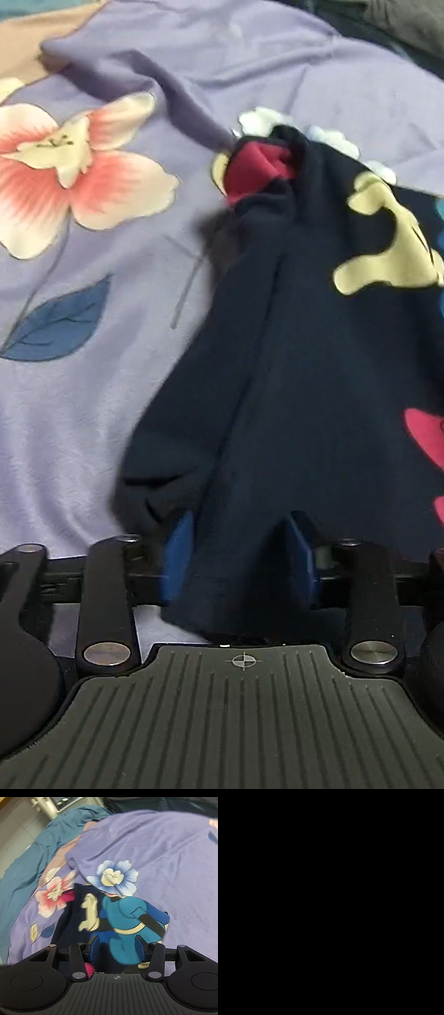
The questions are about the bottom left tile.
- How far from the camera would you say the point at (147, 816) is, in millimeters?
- 364 mm.
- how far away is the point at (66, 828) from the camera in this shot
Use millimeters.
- 520 mm.
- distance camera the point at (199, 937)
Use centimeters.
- 15.8 cm.
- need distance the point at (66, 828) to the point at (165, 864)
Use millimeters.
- 510 mm.
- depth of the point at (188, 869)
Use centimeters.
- 22.1 cm.
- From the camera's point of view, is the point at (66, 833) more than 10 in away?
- Yes.
